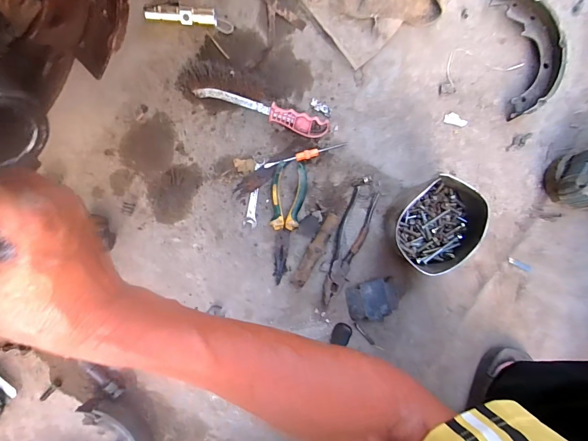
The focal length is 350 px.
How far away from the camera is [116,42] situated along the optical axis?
0.797 feet

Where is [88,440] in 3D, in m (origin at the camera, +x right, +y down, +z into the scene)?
(-0.326, 0.352, 0.551)

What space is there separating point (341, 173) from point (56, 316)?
0.462m

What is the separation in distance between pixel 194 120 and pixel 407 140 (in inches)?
13.73

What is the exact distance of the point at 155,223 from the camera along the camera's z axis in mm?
568

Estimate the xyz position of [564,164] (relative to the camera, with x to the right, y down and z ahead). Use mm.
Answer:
(465, -95, 579)

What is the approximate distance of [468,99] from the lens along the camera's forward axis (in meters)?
0.596

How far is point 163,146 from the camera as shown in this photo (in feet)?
1.879

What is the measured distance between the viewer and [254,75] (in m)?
0.570

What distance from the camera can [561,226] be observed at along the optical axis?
578 mm

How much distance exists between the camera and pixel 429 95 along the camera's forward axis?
0.598 m

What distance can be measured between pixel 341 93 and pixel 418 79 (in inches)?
5.34

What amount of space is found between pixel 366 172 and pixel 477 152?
0.198 metres

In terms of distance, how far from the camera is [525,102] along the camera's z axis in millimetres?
567

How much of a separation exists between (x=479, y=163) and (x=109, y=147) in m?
0.605

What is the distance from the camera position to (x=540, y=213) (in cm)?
58.5

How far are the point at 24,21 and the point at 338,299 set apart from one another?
1.578ft

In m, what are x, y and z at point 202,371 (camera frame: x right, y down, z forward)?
(-0.061, 0.102, 0.231)
